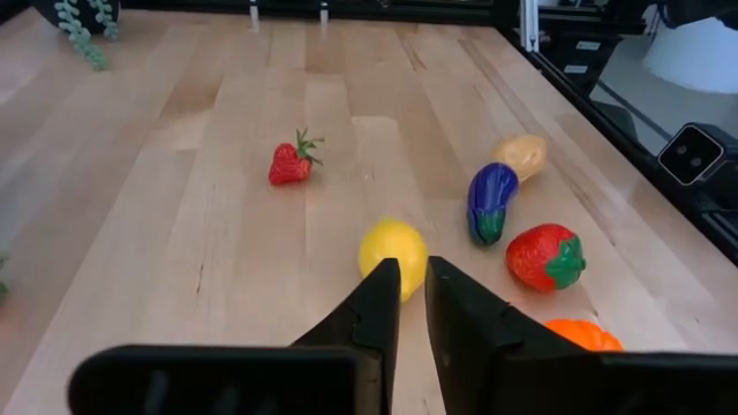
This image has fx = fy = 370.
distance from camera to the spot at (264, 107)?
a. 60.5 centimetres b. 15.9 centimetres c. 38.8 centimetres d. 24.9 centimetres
c
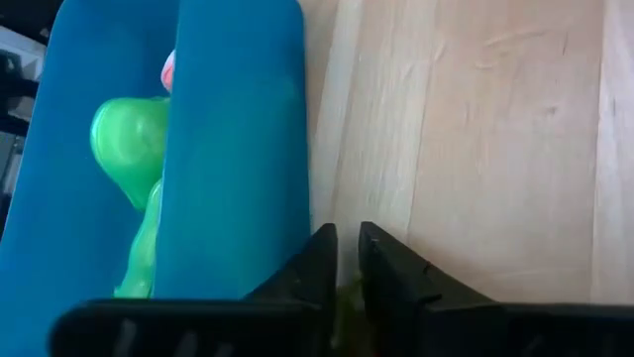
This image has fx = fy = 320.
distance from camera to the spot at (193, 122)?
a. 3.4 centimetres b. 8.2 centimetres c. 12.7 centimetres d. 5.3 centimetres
b
